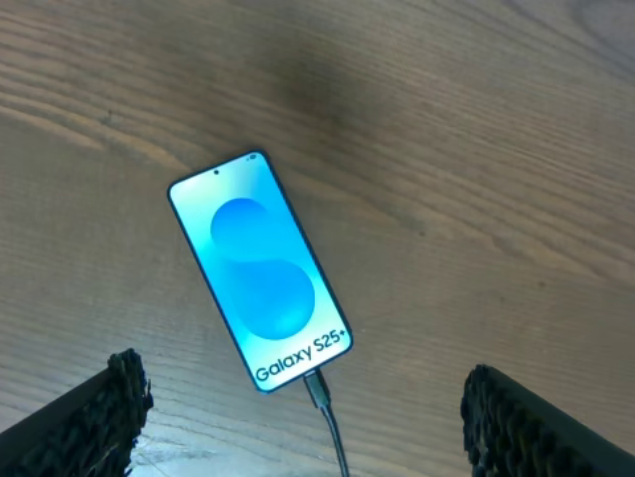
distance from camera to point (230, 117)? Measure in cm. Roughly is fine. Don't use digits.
thirty-two centimetres
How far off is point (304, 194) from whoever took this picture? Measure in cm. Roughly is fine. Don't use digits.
thirty-two centimetres
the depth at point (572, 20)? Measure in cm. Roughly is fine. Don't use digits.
forty centimetres
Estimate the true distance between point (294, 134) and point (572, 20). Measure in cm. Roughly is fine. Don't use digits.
twenty-nine centimetres
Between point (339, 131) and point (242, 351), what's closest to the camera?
point (242, 351)
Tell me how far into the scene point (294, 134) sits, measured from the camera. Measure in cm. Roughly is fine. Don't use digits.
thirty-three centimetres
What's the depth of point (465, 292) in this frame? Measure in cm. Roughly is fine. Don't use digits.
thirty-four centimetres
